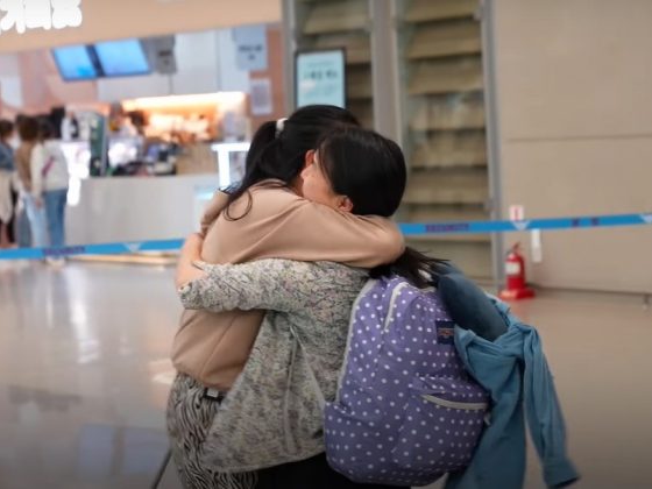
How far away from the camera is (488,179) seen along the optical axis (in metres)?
8.84

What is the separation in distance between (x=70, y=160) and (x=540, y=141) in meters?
6.68

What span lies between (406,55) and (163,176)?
3.70m

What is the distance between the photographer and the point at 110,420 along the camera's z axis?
5.49 meters

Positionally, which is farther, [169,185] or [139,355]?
[169,185]

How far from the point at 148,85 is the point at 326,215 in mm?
9467

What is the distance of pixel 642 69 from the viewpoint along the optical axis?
7.32m

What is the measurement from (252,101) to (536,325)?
4983 mm

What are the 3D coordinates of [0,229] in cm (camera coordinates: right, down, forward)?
(-419, -19, 1567)

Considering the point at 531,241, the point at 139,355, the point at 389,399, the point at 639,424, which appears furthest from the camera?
the point at 531,241

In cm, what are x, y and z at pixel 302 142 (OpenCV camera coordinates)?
(-5, -20, 244)

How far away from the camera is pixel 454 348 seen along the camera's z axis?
7.69 ft

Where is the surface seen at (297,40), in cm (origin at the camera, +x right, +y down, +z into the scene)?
(-21, -150, 894)

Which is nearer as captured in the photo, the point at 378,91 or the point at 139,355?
the point at 139,355

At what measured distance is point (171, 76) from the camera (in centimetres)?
1087

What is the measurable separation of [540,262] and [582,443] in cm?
385

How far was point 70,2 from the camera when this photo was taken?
16.6 feet

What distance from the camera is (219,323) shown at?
239cm

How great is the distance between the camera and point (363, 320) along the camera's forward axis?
2295mm

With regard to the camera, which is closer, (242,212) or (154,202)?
(242,212)

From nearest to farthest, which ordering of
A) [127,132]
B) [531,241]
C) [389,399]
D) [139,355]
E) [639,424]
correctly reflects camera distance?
[389,399]
[639,424]
[139,355]
[531,241]
[127,132]

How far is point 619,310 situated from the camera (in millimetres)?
7640

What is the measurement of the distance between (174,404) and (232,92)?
8.42 meters
